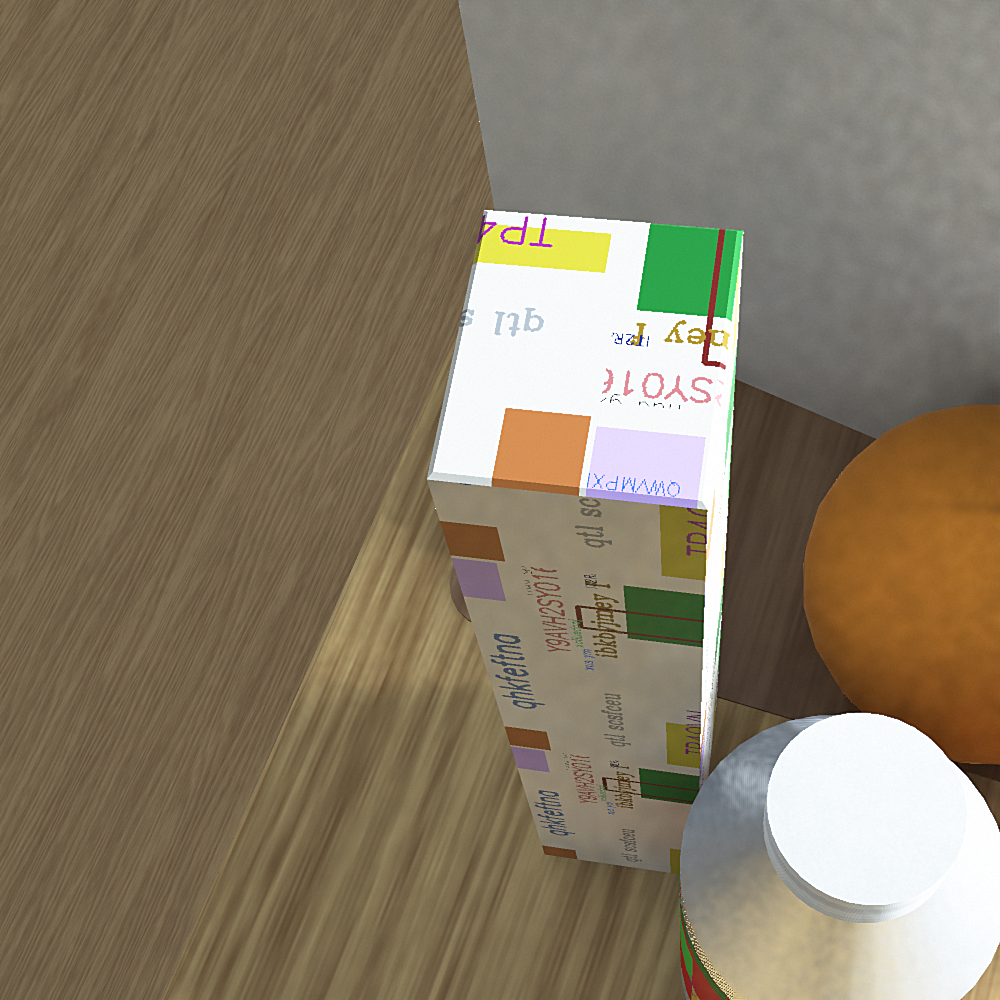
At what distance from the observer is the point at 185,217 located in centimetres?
130.9

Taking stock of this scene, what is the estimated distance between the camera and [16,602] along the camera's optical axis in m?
1.167

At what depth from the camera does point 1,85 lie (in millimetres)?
1394

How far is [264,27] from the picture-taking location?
1393mm

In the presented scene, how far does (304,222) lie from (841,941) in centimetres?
110.1

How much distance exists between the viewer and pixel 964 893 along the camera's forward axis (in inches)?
10.28

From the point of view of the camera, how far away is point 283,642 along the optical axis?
1.131 meters

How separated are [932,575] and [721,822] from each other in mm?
82

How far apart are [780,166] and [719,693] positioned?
129 mm

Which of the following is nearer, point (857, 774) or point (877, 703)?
point (857, 774)

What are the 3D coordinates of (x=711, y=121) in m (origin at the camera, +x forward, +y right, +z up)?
(0.343, 0.046, 0.082)

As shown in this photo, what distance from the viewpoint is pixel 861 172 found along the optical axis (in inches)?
13.05

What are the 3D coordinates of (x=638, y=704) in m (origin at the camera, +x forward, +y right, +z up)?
(0.270, 0.023, -0.035)

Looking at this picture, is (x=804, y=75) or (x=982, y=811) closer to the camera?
(x=982, y=811)

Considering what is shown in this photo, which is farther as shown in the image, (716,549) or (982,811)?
(982,811)

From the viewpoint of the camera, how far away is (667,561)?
0.215m

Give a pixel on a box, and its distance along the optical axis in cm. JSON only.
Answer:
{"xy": [596, 513], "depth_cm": 20.5}

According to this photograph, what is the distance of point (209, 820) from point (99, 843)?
7.6 centimetres
